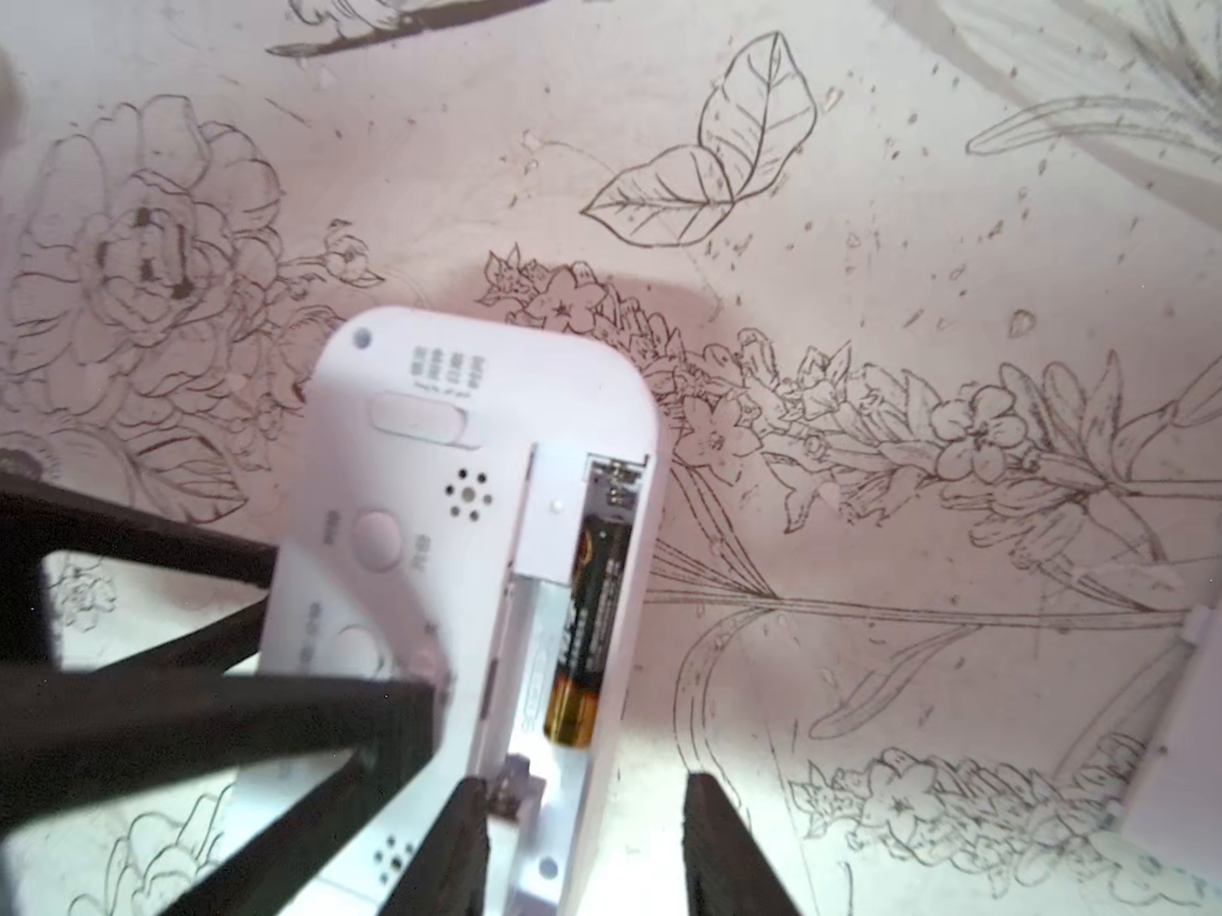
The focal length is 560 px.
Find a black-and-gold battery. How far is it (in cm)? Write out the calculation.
Pixel: (606, 536)
Opposite edges: (567, 745), (608, 519)
Span in pixels = sqrt((608 - 567)^2 + (745 - 519)^2) = 230 px
Actual span: about 4.3 cm
Distance from the camera = focal length * actual span / span in pixels = 560 * 4.3 / 230 = 10.5 cm
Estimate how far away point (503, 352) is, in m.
0.112
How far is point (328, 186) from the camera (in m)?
0.174
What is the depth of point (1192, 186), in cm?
12.9
